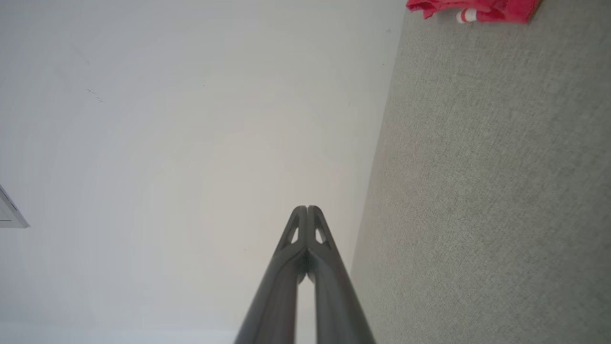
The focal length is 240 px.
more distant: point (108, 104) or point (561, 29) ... point (108, 104)
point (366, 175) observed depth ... 65 centimeters
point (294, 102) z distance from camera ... 55 centimeters
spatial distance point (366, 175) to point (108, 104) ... 65 centimeters
